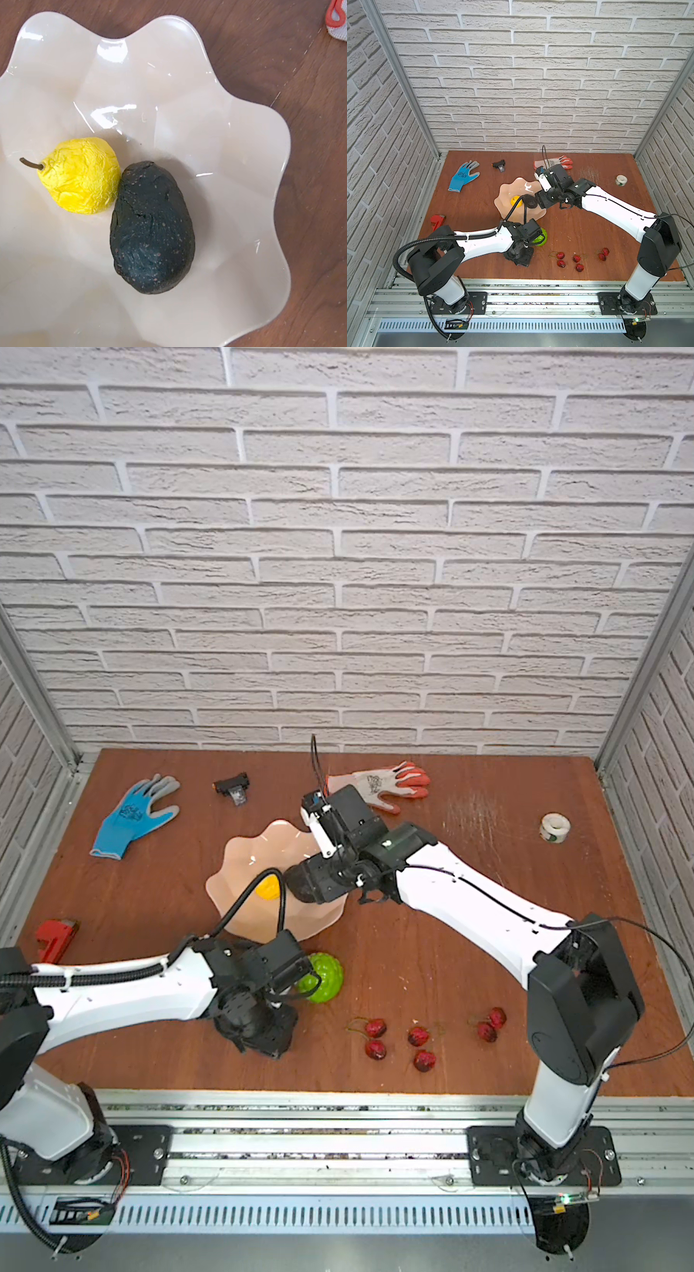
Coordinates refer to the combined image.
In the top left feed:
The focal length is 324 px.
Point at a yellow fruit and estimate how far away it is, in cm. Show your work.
Position in the image: (83, 181)
Opposite edges: (52, 197), (115, 154)
Span in the image = √((115 - 52)² + (197 - 154)²) = 76 px
True span ≈ 5.3 cm
Distance from the camera = focal length × true span / span in the image = 324 × 5.3 / 76 = 22.6 cm
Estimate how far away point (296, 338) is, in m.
0.245
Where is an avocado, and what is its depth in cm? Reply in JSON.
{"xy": [152, 228], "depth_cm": 20.1}
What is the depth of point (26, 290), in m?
0.240
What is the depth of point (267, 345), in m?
0.245
